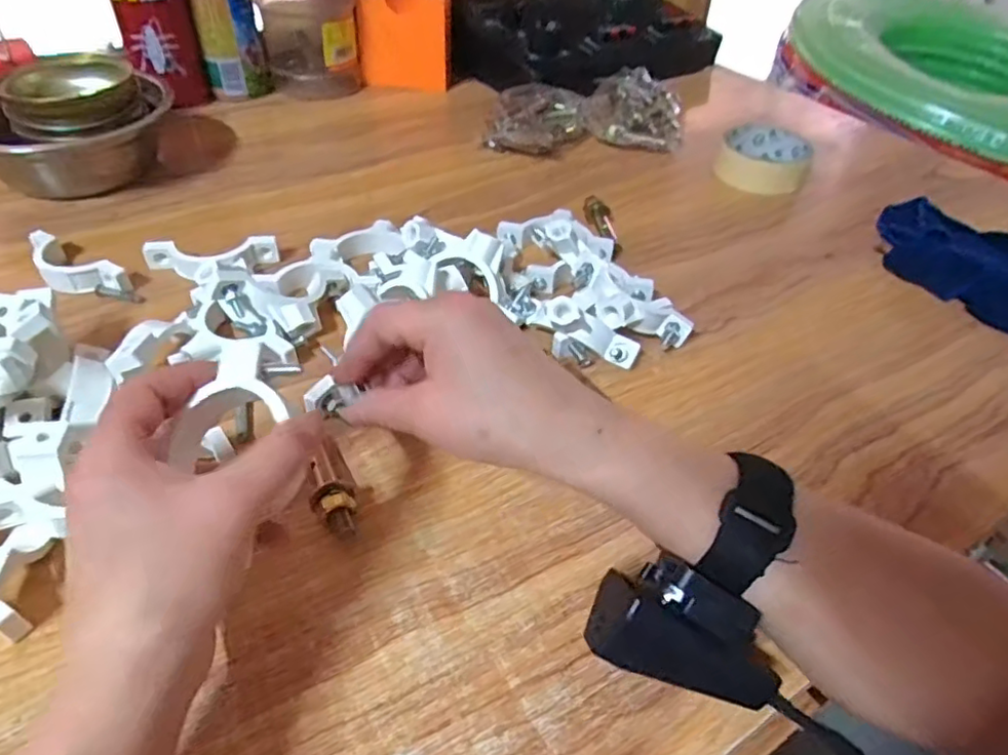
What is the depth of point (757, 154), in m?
0.582
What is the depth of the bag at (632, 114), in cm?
65.8
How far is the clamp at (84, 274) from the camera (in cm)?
43.0
